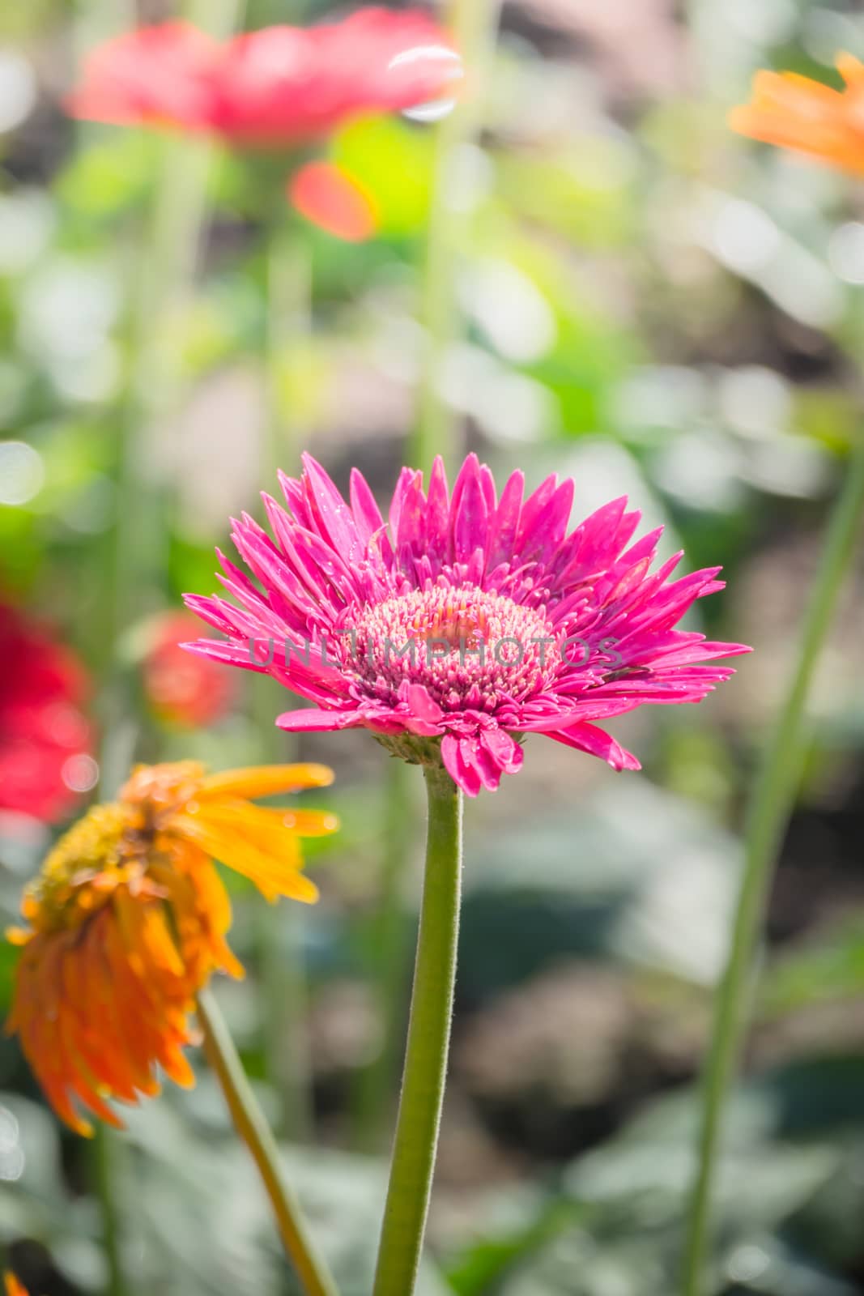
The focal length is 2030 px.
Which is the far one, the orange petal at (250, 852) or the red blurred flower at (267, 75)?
The red blurred flower.
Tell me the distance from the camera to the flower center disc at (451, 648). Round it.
31 cm.
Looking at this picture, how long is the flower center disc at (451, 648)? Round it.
3 cm.
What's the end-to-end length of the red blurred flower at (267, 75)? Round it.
10 cm.
